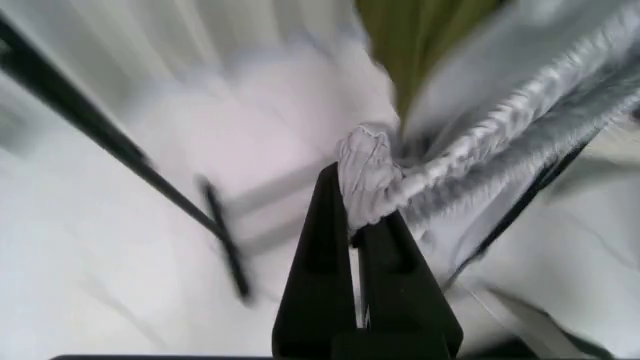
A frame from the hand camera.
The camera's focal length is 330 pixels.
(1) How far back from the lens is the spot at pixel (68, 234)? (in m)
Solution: roughly 0.991 m
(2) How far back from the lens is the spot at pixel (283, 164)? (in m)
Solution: roughly 1.069 m
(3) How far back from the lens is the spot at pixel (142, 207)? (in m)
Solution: roughly 1.020 m
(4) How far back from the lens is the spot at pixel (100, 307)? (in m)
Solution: roughly 0.895 m
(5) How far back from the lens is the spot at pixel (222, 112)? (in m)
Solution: roughly 1.172 m
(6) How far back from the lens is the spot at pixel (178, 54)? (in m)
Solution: roughly 1.135 m
